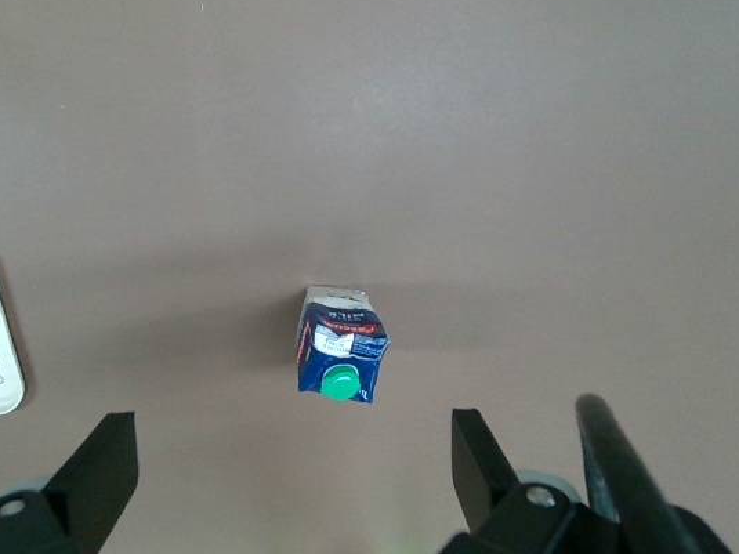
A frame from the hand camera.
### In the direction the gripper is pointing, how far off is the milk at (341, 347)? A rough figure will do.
29 centimetres

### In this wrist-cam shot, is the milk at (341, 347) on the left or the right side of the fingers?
right

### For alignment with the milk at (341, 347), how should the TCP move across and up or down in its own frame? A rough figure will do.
2 centimetres right, 8 centimetres down

